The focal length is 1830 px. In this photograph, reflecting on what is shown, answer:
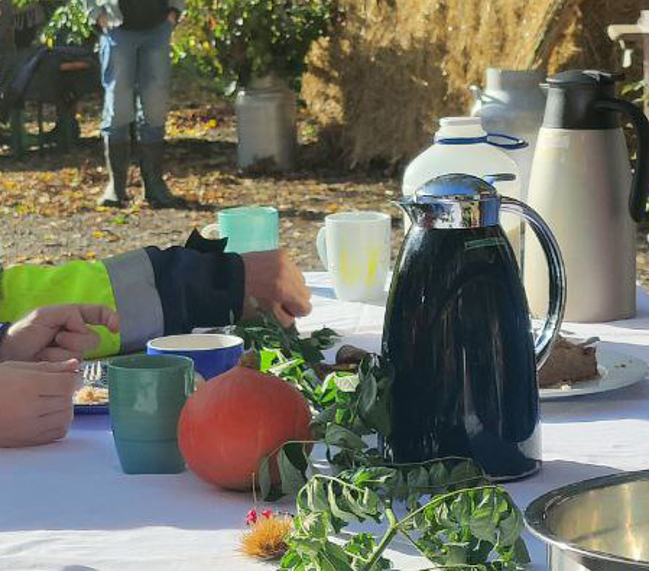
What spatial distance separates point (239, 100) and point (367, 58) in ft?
3.04

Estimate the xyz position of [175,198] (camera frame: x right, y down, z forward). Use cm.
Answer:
(-91, -53, 1119)

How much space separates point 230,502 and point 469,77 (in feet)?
29.9

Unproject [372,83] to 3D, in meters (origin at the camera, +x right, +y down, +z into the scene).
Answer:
(0.31, -1.32, 11.93)

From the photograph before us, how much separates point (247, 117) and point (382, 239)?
352 inches

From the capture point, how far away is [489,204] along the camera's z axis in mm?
2110

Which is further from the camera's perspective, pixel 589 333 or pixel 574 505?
pixel 589 333

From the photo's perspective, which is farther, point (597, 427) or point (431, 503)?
point (597, 427)

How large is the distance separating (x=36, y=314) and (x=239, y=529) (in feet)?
2.39

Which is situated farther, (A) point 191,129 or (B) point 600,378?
(A) point 191,129

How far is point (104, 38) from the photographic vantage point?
437 inches

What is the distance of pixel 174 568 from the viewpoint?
6.24 feet

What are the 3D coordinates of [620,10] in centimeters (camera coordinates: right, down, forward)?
(165, -153, 1032)

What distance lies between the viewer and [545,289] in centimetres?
306

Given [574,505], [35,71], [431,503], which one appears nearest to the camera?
[574,505]

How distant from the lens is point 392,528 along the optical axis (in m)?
1.65

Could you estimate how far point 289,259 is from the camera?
299cm

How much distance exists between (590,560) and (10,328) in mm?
1503

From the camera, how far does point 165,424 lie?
88.9 inches

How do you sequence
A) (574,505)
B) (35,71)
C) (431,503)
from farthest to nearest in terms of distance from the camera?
(35,71)
(431,503)
(574,505)

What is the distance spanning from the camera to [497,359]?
2075 millimetres

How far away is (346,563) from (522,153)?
5.74 ft

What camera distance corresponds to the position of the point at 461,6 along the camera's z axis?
11077 mm
